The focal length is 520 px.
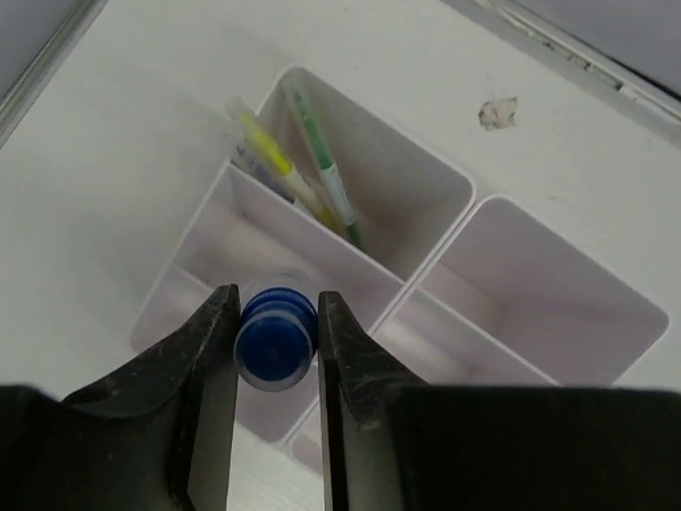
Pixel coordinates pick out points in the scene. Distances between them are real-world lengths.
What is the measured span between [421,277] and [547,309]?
0.100 m

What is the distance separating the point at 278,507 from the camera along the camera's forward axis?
0.321 m

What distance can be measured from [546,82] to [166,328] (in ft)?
1.010

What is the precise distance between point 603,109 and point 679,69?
6.7cm

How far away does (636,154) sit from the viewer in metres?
0.381

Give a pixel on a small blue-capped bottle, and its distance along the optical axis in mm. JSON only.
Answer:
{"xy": [276, 334], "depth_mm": 124}

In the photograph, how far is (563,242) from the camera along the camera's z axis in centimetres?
22.0

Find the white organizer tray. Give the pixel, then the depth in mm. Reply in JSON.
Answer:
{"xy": [469, 192], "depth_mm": 217}

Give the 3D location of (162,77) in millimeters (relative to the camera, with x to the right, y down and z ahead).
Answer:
(-119, -119, 336)

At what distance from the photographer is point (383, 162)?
24.2 cm

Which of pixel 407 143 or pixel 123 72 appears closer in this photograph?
pixel 407 143

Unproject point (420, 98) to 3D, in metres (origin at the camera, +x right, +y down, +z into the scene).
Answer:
(0.055, -0.109, 0.361)

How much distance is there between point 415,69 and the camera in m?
0.363

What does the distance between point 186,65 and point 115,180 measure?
0.091 m

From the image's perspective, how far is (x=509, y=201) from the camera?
0.214m

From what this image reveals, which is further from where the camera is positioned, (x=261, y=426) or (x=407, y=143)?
(x=261, y=426)

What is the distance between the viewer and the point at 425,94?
362mm

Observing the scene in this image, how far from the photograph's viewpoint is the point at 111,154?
0.327 m

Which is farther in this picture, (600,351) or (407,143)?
(600,351)
